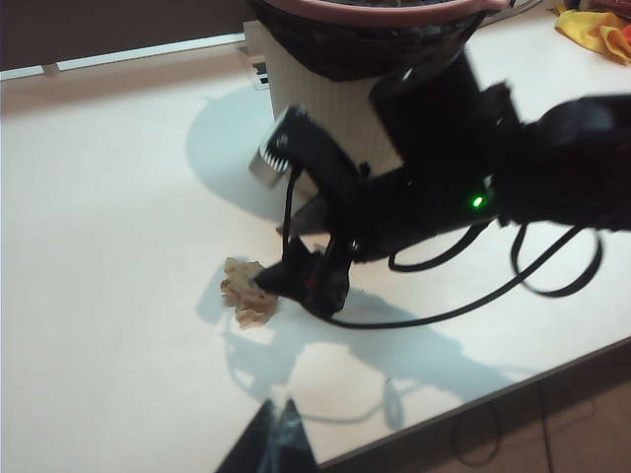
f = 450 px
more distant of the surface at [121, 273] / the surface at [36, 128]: surface at [36, 128]
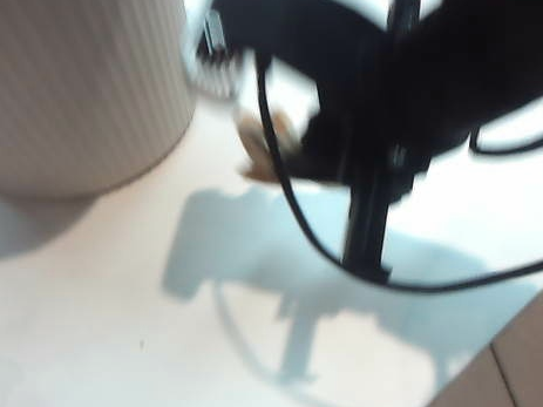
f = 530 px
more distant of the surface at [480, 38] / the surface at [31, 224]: surface at [31, 224]
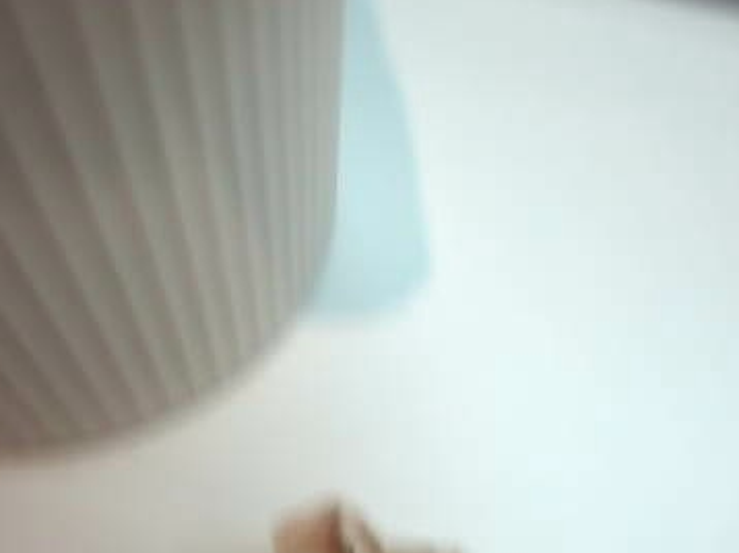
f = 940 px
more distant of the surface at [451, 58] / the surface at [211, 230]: surface at [451, 58]
